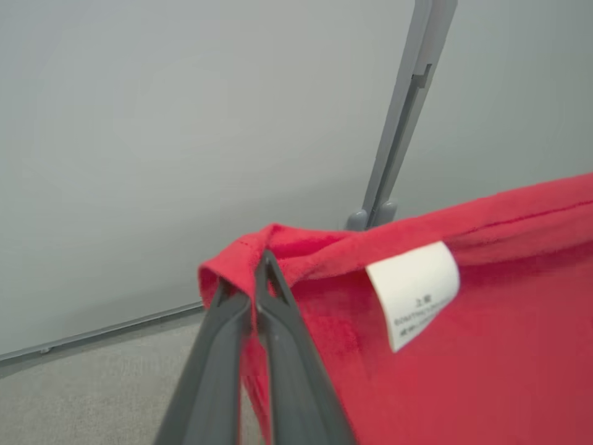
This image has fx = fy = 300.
Which of the two, the spot at pixel (92,298) or the spot at pixel (375,81), is further from the camera? Reply in plain English.
Looks like the spot at pixel (92,298).
In this picture, how far from the camera is the spot at pixel (15,208)? In inches, please. Reply in plain English.
About 12.6 in from the camera.
is the spot at pixel (124,333) more distant from the lens than the spot at pixel (362,103)
Write 1 for yes and 0 for no.
1
Work out how far the spot at pixel (40,408) is from the camera's viewpoint. In inches, please. Reply in plain English.
Around 9.5 in.
